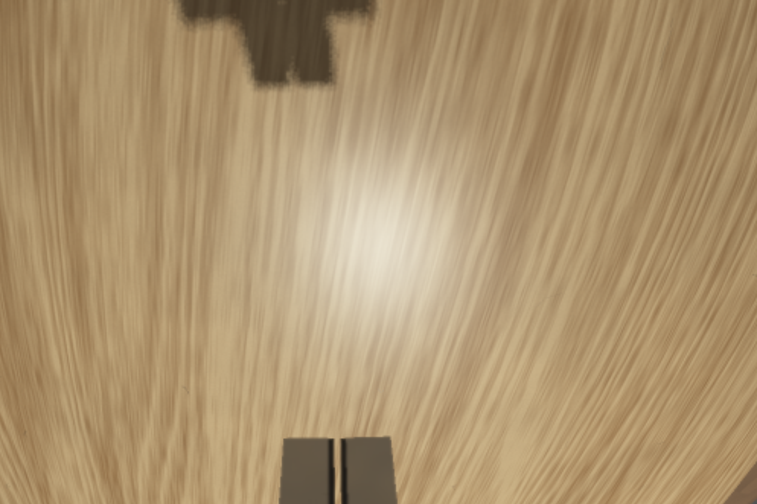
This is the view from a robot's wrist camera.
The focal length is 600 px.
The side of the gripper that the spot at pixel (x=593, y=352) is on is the right.
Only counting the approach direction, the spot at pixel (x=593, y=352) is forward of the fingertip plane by 79 millimeters.
